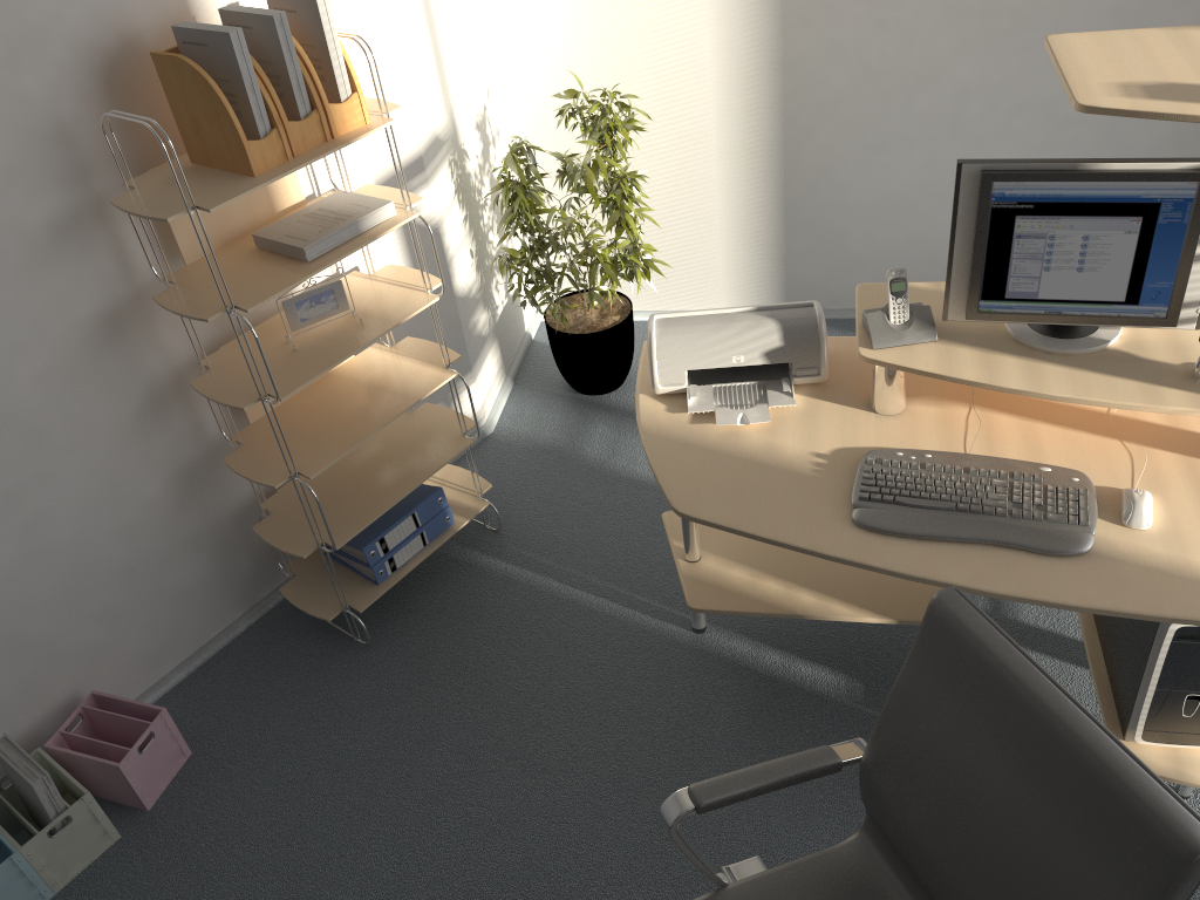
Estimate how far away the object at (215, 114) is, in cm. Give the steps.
Opposite edges: (176, 46), (222, 170)
Real size ≈ 30.1 cm
Size in the image = sqrt((222 - 176)^2 + (170 - 46)^2) = 132 px
Focal length ≈ 1040 px
Distance = focal length * real size / size in the image = 1040 * 30.1 / 132 = 237.2 cm
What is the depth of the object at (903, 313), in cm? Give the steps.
Opposite edges: (899, 268), (899, 346)
Real size ≈ 17.8 cm
Size in the image = 346 - 268 = 78 px
Distance = focal length * real size / size in the image = 1040 * 17.8 / 78 = 237.3 cm
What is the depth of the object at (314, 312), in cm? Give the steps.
Opposite edges: (281, 318), (352, 293)
Real size ≈ 19.6 cm
Size in the image = sqrt((352 - 281)^2 + (318 - 293)^2) = 75 px
Distance = focal length * real size / size in the image = 1040 * 19.6 / 75 = 271.8 cm
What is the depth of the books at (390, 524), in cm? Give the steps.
Opposite edges: (345, 562), (440, 487)
Real size ≈ 36.8 cm
Size in the image = sqrt((440 - 345)^2 + (562 - 487)^2) = 121 px
Distance = focal length * real size / size in the image = 1040 * 36.8 / 121 = 316.3 cm
